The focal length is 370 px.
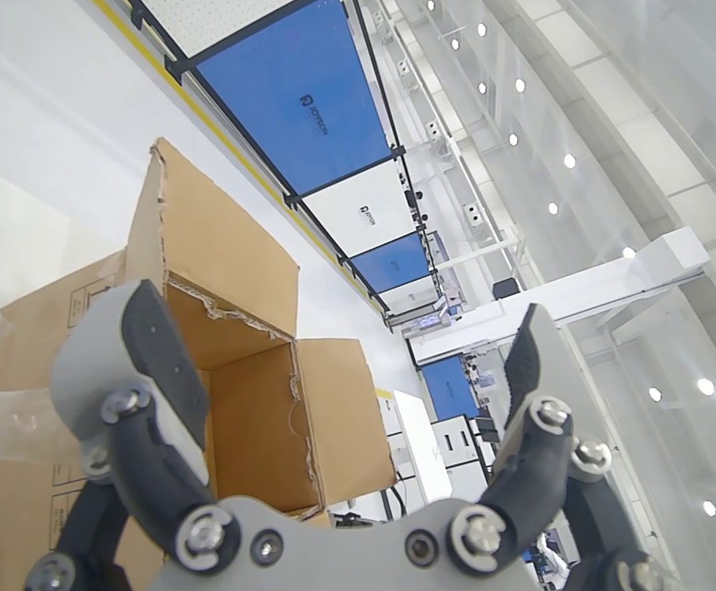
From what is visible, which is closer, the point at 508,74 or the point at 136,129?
the point at 136,129

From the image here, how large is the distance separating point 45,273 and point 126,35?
198.4 centimetres

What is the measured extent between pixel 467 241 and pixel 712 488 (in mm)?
5294

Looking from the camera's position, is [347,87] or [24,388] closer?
[24,388]

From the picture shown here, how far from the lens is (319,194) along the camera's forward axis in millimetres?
3278

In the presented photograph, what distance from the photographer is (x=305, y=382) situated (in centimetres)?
52.5

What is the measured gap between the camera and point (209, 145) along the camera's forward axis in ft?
7.176

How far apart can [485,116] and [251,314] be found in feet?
26.468

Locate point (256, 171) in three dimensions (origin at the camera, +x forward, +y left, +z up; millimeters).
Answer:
(2765, 774, 950)

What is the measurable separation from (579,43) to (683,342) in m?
4.642

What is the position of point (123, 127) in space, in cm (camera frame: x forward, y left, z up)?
(149.6, 100.6, 72.1)

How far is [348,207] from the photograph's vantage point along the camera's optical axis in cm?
355.3

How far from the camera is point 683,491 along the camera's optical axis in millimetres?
5432

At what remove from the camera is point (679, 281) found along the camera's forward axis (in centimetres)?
486.2

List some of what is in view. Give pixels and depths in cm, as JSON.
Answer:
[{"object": "box", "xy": [244, 383], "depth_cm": 53.4}]

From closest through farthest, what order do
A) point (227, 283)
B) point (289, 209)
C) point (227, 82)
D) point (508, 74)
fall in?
1. point (227, 283)
2. point (227, 82)
3. point (289, 209)
4. point (508, 74)

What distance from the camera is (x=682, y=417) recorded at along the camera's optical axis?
5561mm

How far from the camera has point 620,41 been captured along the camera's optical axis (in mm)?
4800
